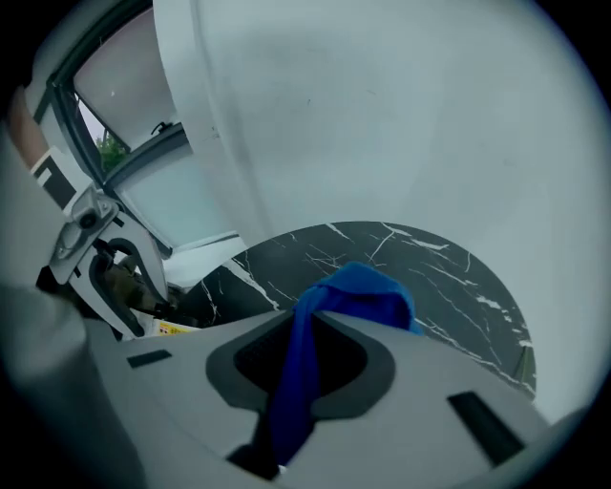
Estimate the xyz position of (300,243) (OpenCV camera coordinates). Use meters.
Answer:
(-0.009, 0.002, 0.259)

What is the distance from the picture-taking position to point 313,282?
21.2 centimetres

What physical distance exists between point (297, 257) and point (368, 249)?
12.5 cm

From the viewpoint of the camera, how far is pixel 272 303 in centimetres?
19.6

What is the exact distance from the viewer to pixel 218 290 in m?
0.21

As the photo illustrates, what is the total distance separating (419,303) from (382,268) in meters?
0.08

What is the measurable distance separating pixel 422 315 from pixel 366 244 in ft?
0.48

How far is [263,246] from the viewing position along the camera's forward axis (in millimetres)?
260

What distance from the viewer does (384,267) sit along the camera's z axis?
21.7 centimetres

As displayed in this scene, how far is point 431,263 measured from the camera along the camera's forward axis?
21.2cm

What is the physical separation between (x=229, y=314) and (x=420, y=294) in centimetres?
29.4

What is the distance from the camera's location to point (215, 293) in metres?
0.21

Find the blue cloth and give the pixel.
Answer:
[359,292]

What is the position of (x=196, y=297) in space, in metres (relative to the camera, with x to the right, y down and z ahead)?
(-0.189, 0.096, 0.205)

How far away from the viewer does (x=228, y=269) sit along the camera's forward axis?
0.23m
